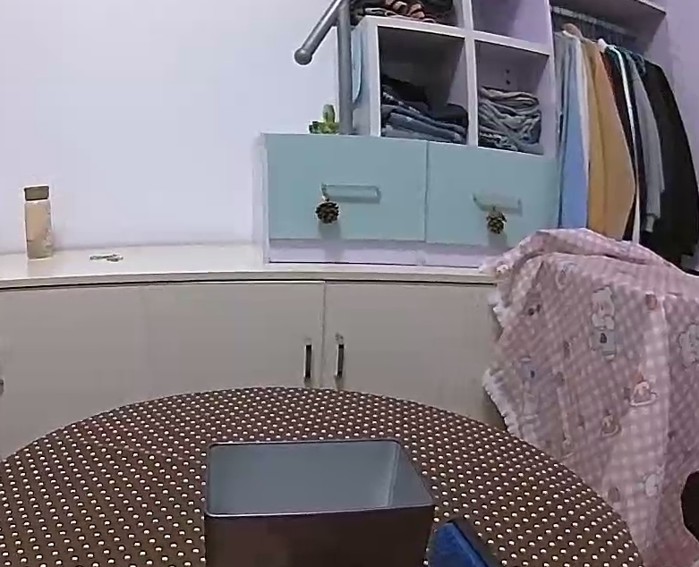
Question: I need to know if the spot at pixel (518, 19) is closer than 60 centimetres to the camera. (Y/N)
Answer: N.

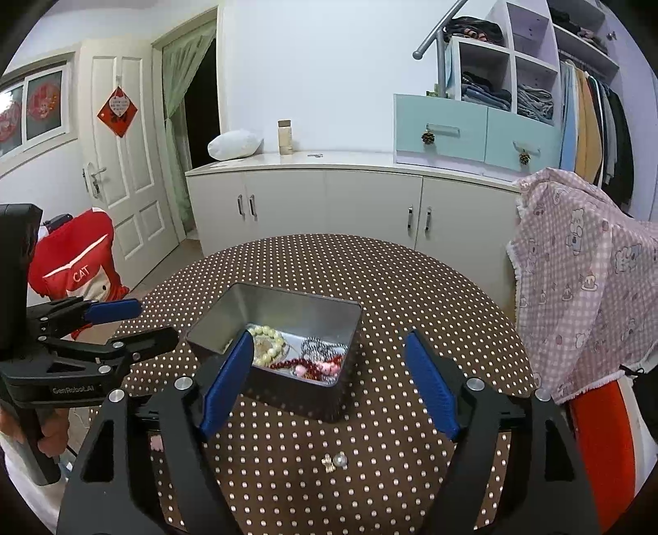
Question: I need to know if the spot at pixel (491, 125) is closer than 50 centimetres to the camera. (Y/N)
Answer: N.

